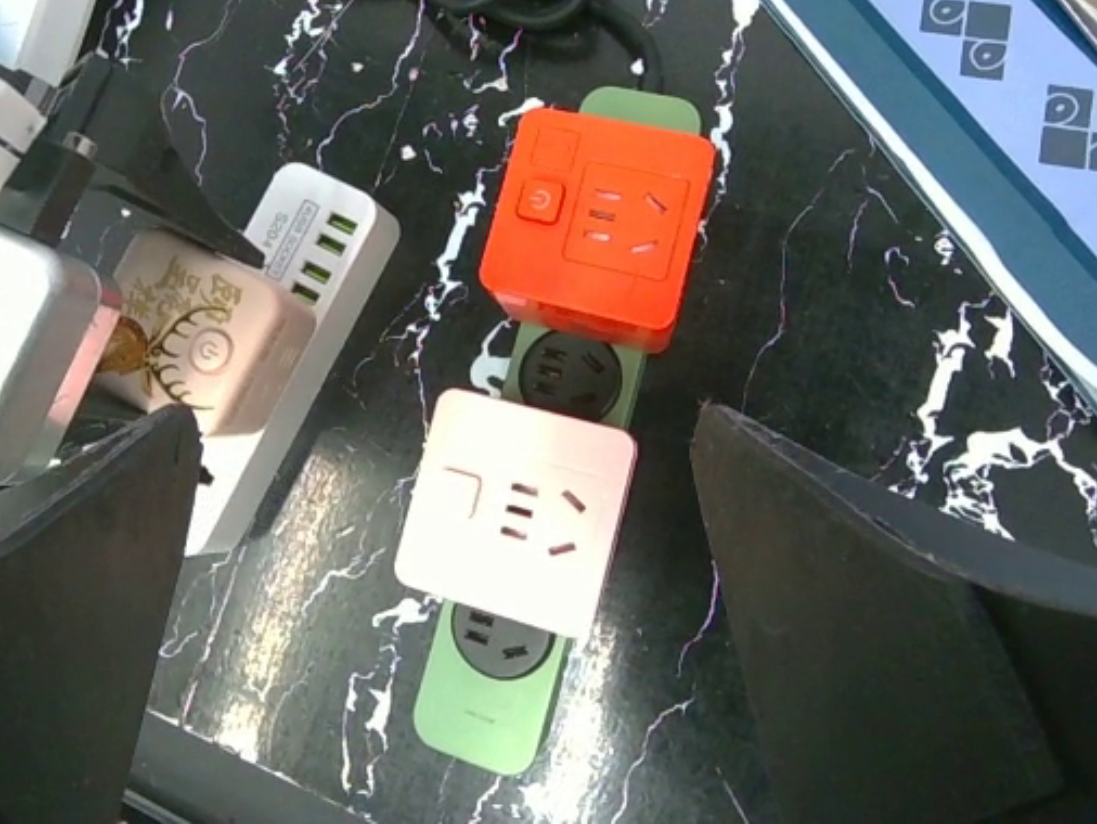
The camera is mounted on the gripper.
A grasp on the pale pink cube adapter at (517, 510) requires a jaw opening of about 59 mm.
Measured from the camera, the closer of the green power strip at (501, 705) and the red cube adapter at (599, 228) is the red cube adapter.
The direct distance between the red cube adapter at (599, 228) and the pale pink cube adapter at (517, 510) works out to 85 mm.
